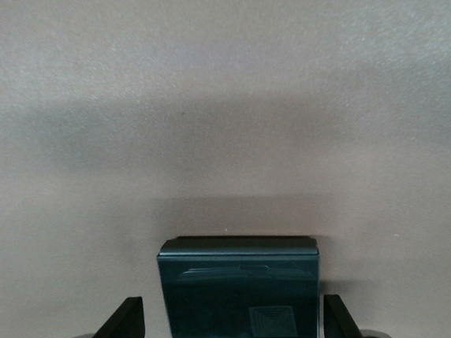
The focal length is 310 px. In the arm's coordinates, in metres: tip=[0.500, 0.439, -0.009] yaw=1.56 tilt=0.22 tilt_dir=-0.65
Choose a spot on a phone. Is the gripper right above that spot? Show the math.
Phone: at (236, 307)
Spot straight below the gripper: (234, 301)
Error right in the image ≈ 0.007 m
Error up in the image ≈ 0.018 m
Image right, in the arm's axes = (cos(yaw), sin(yaw)) = (cos(1.56), sin(1.56)) = (0.011, 1.000)
Image up, in the arm's axes = (-sin(yaw), cos(yaw)) = (-1.000, 0.011)
Move = error right * image right + error up * image up = 0.007 * (0.011, 1.000) + 0.018 * (-1.000, 0.011) = (-0.018, 0.007) m
Goal = tip + move = (0.500, 0.439) + (-0.018, 0.007) = (0.482, 0.446) m
Distance to move = sqrt((-0.018)^2 + 0.007^2) = 0.019 m
Lined up (within 0.02 m)? 0.019 < 0.02, so yes
